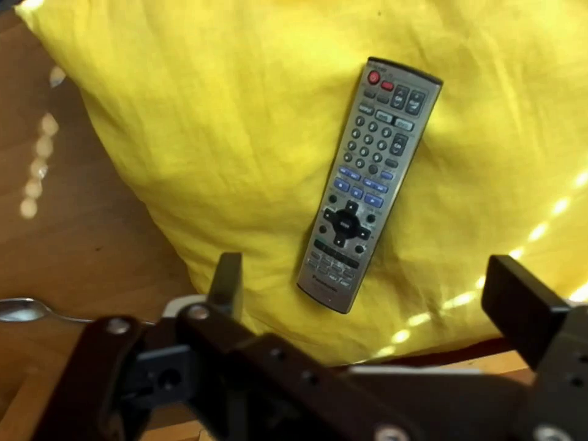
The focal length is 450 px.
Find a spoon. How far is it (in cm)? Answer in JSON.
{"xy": [16, 310], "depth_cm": 54.7}
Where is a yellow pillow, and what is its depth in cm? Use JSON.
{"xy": [217, 80], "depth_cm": 29.3}
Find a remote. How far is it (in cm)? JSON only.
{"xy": [397, 94], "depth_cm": 28.7}
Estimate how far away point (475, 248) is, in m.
0.324
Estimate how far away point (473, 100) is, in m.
0.285
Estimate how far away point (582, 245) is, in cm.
32.9
